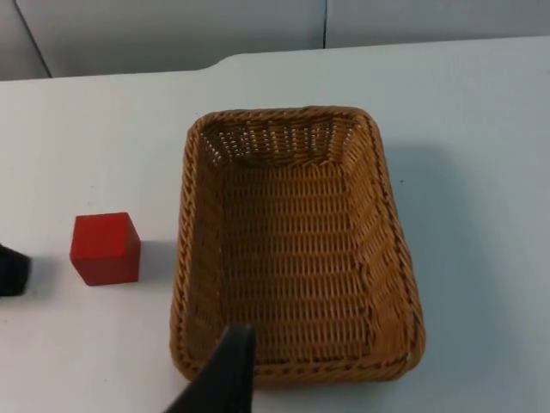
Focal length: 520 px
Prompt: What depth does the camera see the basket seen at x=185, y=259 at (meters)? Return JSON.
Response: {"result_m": 0.457}

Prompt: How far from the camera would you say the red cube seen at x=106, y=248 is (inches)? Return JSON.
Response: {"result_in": 18.9}

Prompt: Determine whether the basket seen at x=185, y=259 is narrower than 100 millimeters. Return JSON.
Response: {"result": false}

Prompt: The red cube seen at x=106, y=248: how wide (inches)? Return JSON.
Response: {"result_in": 2.7}

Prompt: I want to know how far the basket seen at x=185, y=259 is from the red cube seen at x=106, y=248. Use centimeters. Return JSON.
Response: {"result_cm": 7.9}

